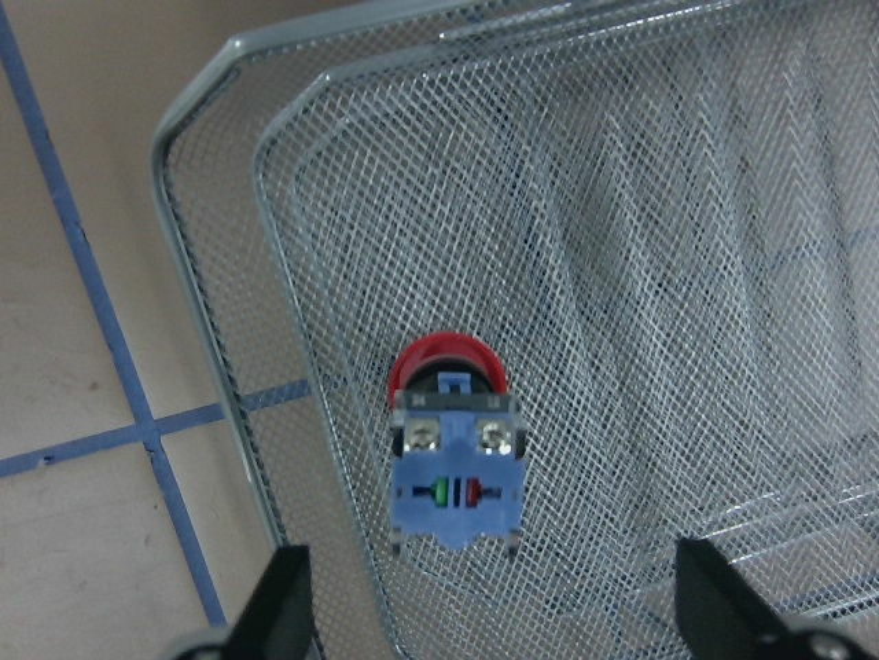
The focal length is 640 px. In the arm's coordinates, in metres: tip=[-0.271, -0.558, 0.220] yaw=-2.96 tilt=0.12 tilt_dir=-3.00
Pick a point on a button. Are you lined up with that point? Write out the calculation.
Button: at (453, 461)
Where the gripper would land: (457, 481)
Gap right in the picture ≈ -0.001 m
Gap up in the picture ≈ 0.007 m
Picture right, in the arm's axes = (cos(yaw), sin(yaw)) = (cos(-2.96), sin(-2.96)) = (-0.984, -0.181)
Picture up, in the arm's axes = (-sin(yaw), cos(yaw)) = (0.181, -0.984)
Move = gap right * picture right + gap up * picture up = -0.001 * (-0.984, -0.181) + 0.007 * (0.181, -0.984) = (0.002, -0.007) m
Goal = tip + move = (-0.271, -0.558) + (0.002, -0.007) = (-0.269, -0.565) m
Length of the move = sqrt(0.002^2 + (-0.007)^2) = 0.007 m
Lined up (within 0.02 m)? 0.007 < 0.02, so yes
